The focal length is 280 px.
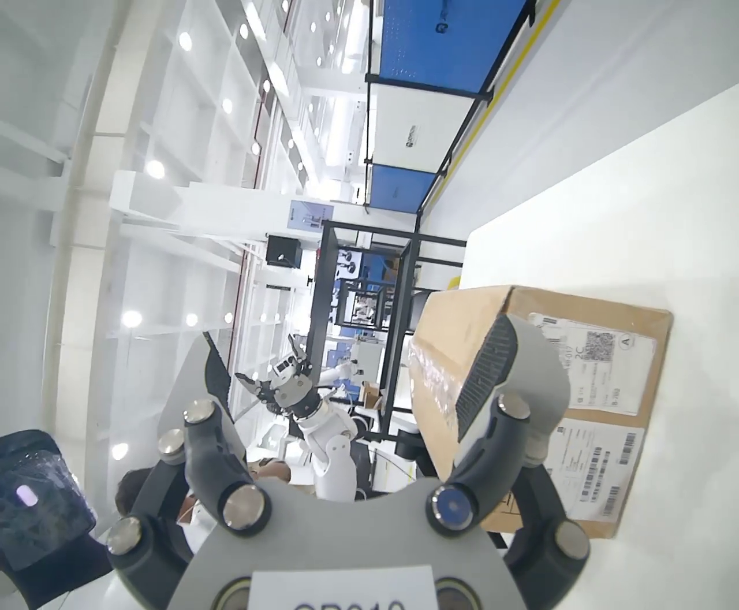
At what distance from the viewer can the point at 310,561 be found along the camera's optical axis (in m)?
0.051

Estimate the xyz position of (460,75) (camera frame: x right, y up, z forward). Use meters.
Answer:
(0.781, 1.832, 2.330)

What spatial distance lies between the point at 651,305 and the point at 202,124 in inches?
219.78

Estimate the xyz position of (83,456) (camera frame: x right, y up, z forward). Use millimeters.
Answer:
(-3199, -1870, 2812)

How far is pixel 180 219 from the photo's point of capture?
3657 mm

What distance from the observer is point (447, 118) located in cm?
286.9

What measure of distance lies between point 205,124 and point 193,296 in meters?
2.787

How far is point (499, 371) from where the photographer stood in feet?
0.258

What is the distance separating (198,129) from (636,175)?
5474 mm

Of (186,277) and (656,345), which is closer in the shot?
(656,345)

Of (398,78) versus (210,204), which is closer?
(398,78)

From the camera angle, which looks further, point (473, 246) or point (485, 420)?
point (473, 246)

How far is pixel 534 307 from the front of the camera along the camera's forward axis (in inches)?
9.95

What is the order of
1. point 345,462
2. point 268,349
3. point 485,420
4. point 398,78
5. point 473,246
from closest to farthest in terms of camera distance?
point 485,420, point 345,462, point 473,246, point 398,78, point 268,349

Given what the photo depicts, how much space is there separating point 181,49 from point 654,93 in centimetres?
501.7

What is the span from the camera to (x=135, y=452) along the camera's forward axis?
3.701m

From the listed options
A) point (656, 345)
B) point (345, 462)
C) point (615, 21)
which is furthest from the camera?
point (615, 21)

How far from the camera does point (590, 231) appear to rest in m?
0.375

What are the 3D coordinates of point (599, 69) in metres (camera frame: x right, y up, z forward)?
(1.053, 1.005, 1.183)

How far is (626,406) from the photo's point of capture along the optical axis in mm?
250

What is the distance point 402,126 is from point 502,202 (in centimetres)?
172.7

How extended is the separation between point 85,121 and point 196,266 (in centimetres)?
239.8

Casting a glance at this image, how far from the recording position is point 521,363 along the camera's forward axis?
0.242ft
